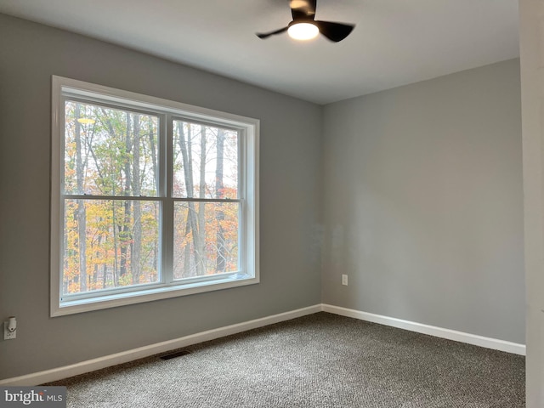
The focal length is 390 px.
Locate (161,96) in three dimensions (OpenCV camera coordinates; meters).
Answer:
(-0.95, -0.92, 3.37)

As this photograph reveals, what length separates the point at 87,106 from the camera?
3080 millimetres

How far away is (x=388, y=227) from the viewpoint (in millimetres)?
4199

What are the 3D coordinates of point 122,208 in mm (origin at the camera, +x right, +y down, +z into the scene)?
(-1229, 39, 3252)

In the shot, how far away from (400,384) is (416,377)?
18 centimetres

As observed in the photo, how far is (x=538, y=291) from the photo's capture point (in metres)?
1.53

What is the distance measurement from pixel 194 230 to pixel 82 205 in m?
1.03

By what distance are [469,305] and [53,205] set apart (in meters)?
3.56

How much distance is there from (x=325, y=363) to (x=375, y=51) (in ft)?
8.31

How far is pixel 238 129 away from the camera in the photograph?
4.11 metres

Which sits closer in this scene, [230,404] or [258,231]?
[230,404]

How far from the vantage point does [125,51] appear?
3.16 meters

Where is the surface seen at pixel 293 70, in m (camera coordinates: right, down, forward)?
(0.20, -1.24, 3.69)

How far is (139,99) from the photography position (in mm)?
3221

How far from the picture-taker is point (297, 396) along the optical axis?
252 cm

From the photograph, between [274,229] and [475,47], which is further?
[274,229]

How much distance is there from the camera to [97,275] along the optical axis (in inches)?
123

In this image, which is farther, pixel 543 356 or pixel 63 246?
pixel 63 246

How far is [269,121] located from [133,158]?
61.4 inches

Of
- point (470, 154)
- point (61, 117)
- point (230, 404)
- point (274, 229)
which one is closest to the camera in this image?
point (230, 404)

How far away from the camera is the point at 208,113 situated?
370cm

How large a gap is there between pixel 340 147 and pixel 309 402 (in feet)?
9.76

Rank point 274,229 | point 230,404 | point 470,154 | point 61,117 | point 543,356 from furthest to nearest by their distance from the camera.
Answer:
point 274,229
point 470,154
point 61,117
point 230,404
point 543,356
